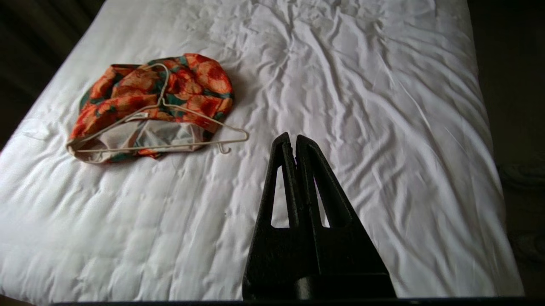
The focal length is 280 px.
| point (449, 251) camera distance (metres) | 0.451 |
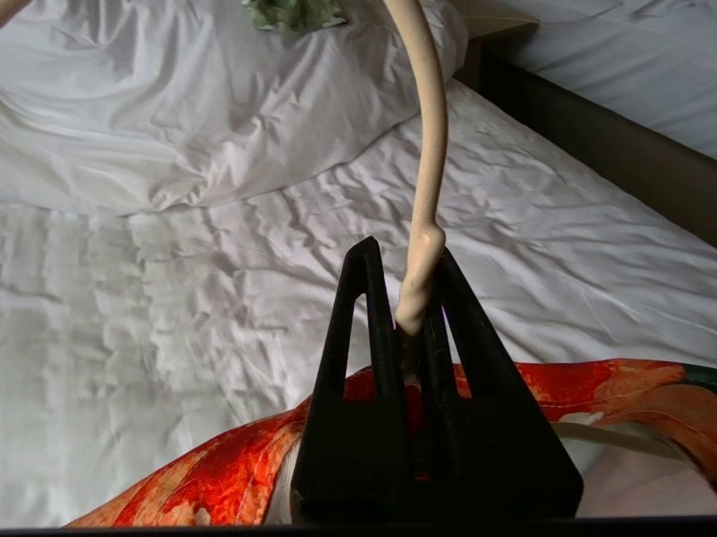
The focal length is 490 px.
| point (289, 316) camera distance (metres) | 0.591 |
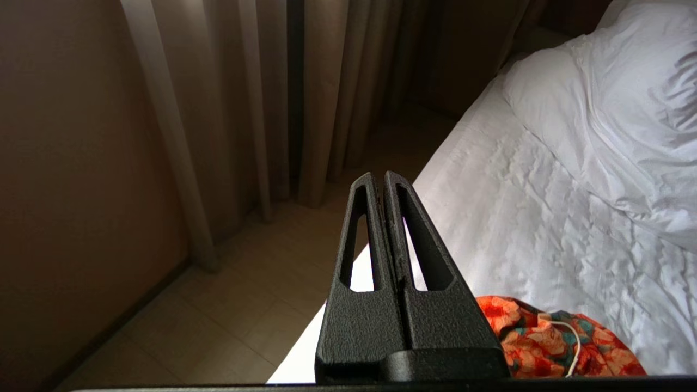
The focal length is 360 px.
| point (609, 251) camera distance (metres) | 0.917 |
